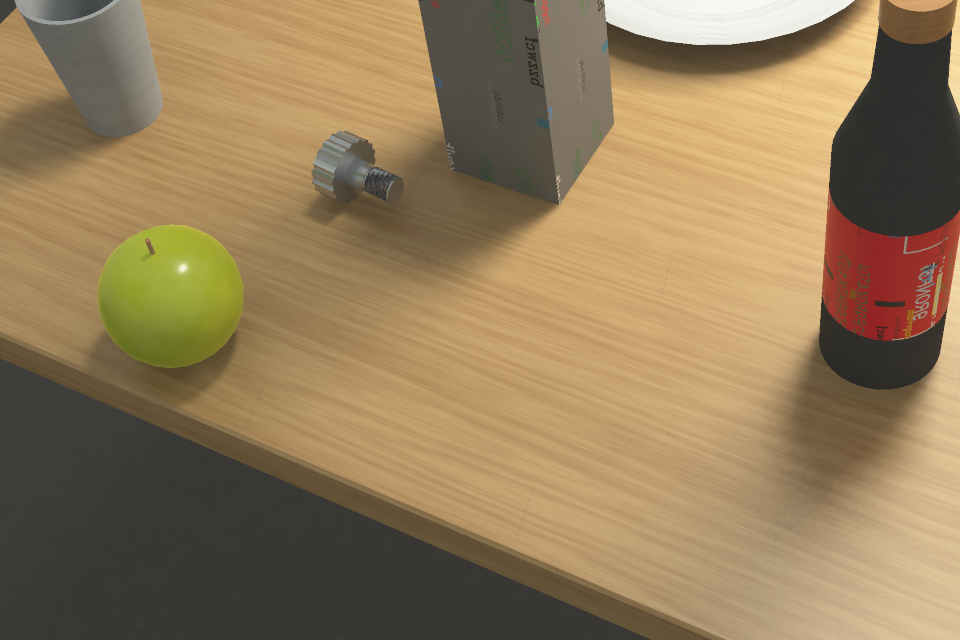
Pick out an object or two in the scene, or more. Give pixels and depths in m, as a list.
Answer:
- bottle (894,206): 0.703 m

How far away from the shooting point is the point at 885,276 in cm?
74.0

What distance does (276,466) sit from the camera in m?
0.841

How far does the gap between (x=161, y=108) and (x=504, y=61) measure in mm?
260

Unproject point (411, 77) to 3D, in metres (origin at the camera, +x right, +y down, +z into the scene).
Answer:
(-0.041, -0.147, 0.988)

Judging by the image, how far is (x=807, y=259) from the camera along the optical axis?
0.863 metres

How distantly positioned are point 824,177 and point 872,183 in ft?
0.653

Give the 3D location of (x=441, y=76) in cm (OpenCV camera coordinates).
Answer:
(-2.1, -13.0, 87.4)

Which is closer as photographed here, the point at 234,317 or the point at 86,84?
the point at 234,317

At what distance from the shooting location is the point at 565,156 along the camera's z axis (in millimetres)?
893

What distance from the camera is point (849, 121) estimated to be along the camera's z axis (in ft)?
2.318

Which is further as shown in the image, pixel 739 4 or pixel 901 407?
pixel 739 4

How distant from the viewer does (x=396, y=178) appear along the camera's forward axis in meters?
0.900

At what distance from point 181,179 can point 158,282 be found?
0.500ft

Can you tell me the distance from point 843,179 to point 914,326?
0.097 m

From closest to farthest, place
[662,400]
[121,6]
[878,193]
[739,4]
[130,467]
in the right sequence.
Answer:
1. [878,193]
2. [662,400]
3. [121,6]
4. [739,4]
5. [130,467]

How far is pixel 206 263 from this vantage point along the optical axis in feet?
2.725

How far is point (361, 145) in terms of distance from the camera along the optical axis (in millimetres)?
913
